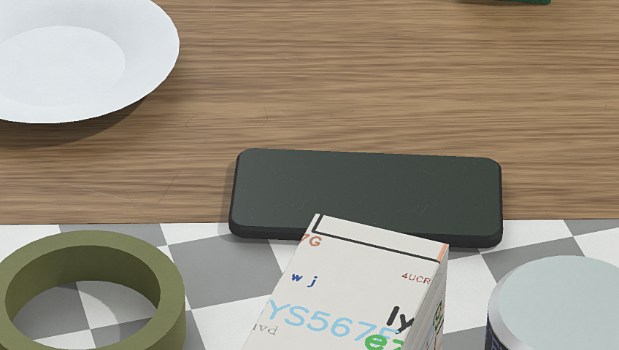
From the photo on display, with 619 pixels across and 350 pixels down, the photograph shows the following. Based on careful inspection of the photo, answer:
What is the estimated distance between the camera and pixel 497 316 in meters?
0.86

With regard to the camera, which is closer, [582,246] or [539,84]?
[582,246]

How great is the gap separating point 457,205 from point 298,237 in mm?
87

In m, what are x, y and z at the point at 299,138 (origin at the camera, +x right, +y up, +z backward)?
(-0.005, 0.020, -1.127)

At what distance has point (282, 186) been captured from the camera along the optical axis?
1.08 metres

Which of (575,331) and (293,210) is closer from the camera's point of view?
(575,331)

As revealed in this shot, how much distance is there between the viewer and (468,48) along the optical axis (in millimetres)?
1196

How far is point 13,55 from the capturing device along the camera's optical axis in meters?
1.18

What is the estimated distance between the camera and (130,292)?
1.03 meters

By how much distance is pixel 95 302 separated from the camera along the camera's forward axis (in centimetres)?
102.2

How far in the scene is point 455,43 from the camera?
1.20 meters

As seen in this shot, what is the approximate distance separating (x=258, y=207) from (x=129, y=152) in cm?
9.2

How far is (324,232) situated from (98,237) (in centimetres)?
15.1

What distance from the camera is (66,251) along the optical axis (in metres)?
1.02

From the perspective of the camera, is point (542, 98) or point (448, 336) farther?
point (542, 98)

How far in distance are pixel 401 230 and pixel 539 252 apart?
0.07m

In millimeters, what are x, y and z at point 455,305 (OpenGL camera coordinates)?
(74, -66, -1022)
